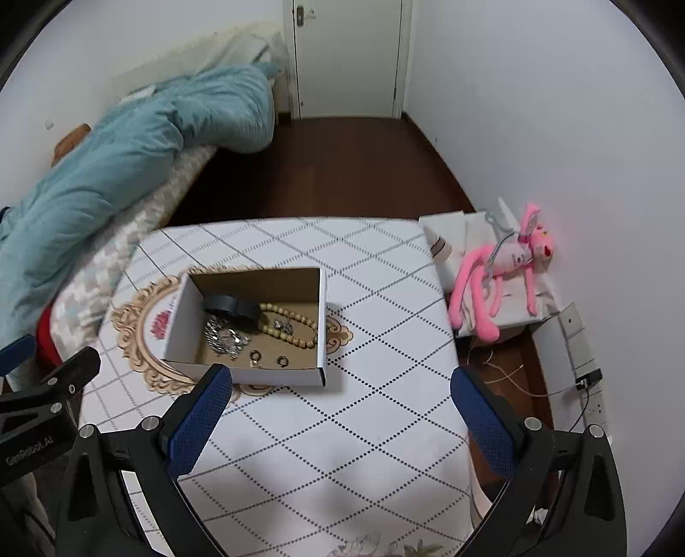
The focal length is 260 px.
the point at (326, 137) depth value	161.7cm.
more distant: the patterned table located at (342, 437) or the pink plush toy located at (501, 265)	The pink plush toy.
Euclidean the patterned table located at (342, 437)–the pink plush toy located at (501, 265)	65.9cm.
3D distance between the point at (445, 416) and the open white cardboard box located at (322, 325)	18.2cm.
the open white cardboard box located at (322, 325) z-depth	25.8cm.
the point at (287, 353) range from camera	31.5cm.
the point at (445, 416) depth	26.8cm.
